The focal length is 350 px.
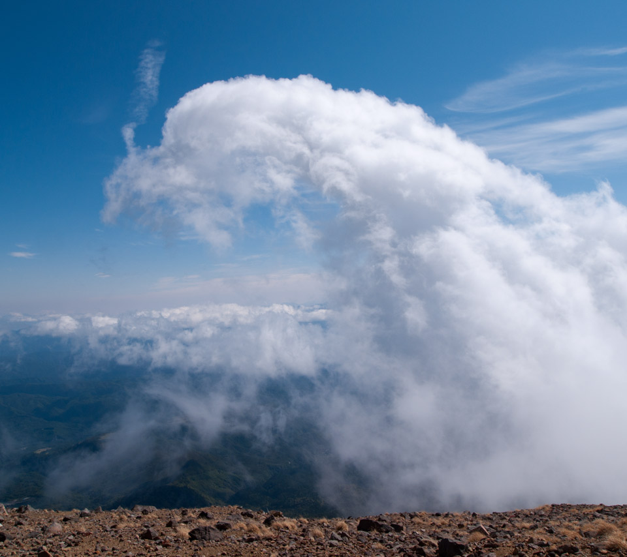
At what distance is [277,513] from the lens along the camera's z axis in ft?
76.9

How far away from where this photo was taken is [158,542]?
15.9 meters

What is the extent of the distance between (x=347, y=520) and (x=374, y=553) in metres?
8.92

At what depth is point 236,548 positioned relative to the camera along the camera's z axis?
15.3 meters

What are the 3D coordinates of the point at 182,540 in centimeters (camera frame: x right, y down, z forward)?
(-615, 1232, 1627)

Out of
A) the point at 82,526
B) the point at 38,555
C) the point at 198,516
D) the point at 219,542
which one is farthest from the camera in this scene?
the point at 198,516

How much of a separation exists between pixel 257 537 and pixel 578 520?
20.0 meters

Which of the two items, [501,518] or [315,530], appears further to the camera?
[501,518]

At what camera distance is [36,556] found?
13.5 metres

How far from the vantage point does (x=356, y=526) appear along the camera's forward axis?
20.3 m

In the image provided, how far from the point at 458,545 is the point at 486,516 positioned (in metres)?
14.7

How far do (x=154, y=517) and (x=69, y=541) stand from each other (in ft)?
26.1

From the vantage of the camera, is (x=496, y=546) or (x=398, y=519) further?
(x=398, y=519)

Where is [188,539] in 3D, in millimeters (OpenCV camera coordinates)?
(-5900, 12338, 16328)

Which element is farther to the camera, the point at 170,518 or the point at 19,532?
the point at 170,518

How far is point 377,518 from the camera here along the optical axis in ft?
74.0

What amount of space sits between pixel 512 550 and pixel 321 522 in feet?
39.5

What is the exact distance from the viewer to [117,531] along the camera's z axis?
18172mm

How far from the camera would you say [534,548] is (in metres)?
14.0

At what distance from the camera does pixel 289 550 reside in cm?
1485

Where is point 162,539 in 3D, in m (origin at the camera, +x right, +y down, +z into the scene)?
(-7.13, 12.39, 16.39)

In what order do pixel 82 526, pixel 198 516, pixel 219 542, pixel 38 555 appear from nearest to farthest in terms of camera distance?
pixel 38 555 < pixel 219 542 < pixel 82 526 < pixel 198 516

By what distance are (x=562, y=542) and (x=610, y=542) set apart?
2405 millimetres
